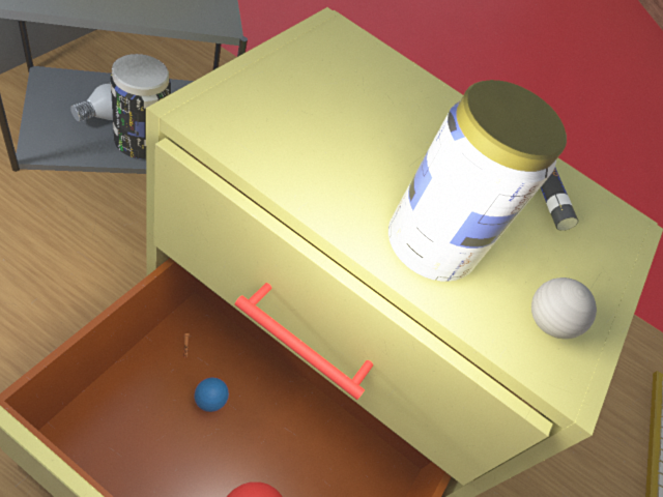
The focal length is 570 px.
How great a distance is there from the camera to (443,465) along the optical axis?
1.761 feet

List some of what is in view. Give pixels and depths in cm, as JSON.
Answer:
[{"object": "jar", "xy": [133, 97], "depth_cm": 79.4}, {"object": "ball", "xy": [211, 395], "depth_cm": 66.2}, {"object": "bulb", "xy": [95, 105], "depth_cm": 88.1}]

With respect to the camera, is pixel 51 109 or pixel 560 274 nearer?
pixel 560 274

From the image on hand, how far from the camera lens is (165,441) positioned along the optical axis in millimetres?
657

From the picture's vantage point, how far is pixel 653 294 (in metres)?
2.39

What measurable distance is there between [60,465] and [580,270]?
48.3 centimetres

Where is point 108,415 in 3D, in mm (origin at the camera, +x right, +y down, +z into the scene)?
(-255, 191, 658)

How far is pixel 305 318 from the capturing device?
521mm

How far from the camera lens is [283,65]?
56.9cm

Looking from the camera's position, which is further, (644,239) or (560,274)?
(644,239)

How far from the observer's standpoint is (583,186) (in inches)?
22.93

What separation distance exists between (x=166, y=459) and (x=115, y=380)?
0.11 metres

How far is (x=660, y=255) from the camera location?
2.56 meters

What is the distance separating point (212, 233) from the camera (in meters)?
0.53

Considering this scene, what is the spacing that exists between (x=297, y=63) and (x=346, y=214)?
19.5 centimetres

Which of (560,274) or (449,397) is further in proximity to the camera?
(560,274)

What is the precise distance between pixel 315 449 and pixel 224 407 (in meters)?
0.12

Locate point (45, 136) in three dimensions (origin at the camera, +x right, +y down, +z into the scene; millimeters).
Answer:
(-433, -170, 873)
